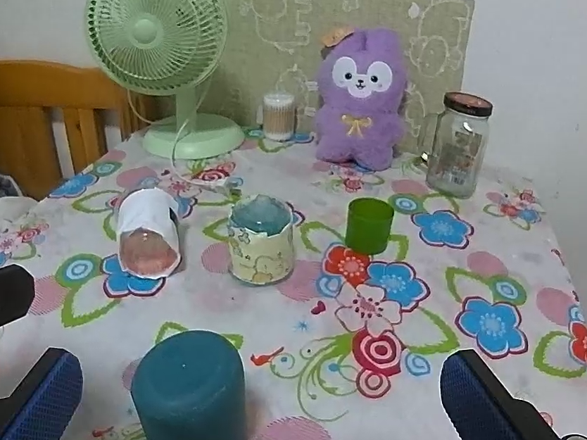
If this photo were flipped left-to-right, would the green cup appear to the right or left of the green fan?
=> left
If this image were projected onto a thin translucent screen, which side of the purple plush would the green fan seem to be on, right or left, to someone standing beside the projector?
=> left
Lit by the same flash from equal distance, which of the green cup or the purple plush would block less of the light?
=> the green cup
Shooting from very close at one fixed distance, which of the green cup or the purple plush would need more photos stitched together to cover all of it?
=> the purple plush
